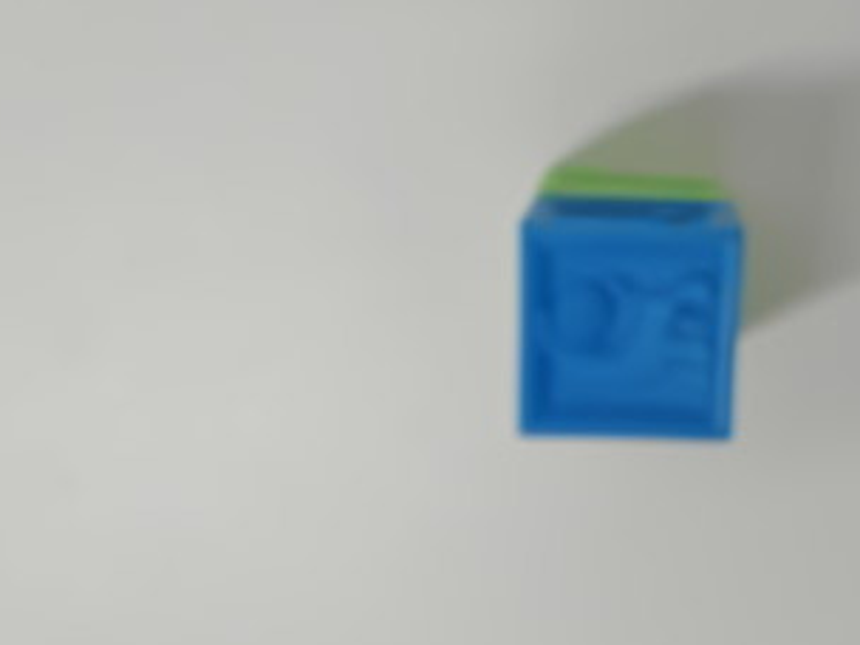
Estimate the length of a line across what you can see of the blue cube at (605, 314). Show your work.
Actual size ≈ 5.2 cm
Opposite edges: (524, 312), (739, 318)
Apparent size = √((739 - 524)² + (318 - 312)²) = 215 px
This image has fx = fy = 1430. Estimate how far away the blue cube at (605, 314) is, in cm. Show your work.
Depth = focal length · actual size / apparent size = 1430 · 5.2 / 215 = 34.6 cm
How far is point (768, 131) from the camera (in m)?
0.432
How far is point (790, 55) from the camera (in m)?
0.426
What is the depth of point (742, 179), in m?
0.436
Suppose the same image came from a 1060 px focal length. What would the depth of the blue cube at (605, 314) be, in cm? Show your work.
Depth = focal length · actual size / apparent size = 1060 · 5.2 / 215 = 25.6 cm
